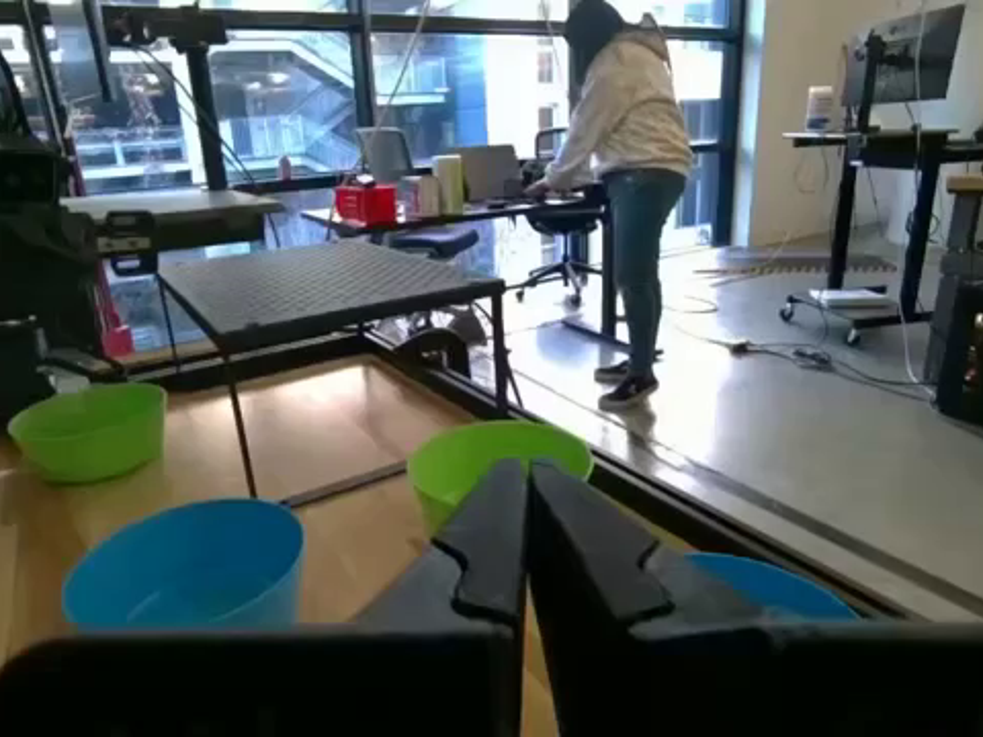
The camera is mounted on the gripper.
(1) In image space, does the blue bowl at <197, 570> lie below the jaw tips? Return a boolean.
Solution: True.
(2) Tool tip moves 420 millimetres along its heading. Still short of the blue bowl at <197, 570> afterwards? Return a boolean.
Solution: False
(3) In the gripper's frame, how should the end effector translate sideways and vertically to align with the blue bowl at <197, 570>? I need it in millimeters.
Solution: You'd move 171 millimetres left and 194 millimetres down.
